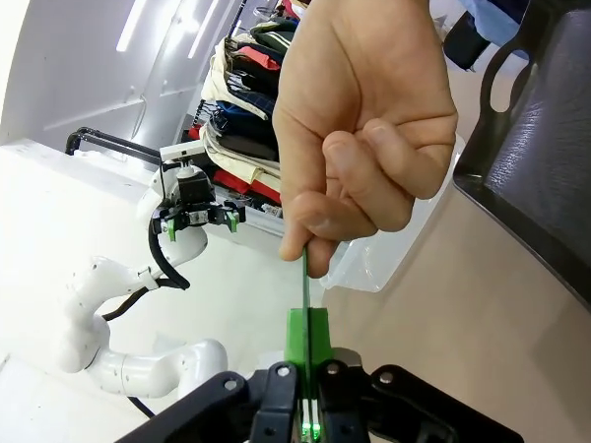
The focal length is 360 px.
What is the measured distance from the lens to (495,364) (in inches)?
11.69

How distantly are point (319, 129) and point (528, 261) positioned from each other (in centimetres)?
27.7

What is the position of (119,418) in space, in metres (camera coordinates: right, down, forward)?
(-1.473, 1.624, 2.371)

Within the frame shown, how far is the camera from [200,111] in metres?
1.86

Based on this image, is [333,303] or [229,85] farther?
[229,85]

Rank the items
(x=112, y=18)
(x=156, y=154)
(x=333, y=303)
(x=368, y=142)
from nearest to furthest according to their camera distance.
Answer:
1. (x=368, y=142)
2. (x=333, y=303)
3. (x=156, y=154)
4. (x=112, y=18)

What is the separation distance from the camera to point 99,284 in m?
0.70

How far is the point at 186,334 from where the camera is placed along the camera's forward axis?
200.9 cm

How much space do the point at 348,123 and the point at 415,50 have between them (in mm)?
50

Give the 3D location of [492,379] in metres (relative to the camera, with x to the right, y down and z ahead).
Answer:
(0.197, 0.157, 0.291)

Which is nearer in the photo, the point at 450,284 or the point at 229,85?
the point at 450,284

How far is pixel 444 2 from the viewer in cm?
277.8

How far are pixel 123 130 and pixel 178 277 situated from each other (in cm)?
354.3

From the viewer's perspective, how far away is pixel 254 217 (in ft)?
7.00

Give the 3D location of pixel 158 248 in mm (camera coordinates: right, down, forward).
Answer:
(-248, 48, 606)

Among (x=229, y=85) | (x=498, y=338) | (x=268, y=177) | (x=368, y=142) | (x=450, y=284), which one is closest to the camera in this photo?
(x=368, y=142)

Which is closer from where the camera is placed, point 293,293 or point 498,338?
point 498,338

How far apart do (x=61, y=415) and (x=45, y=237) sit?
155.6 cm

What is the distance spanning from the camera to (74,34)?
1.82m

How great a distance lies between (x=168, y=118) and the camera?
5181 millimetres

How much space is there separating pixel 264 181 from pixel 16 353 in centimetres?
261.3

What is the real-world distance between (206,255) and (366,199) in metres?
1.75

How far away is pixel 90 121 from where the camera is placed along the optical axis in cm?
268.3
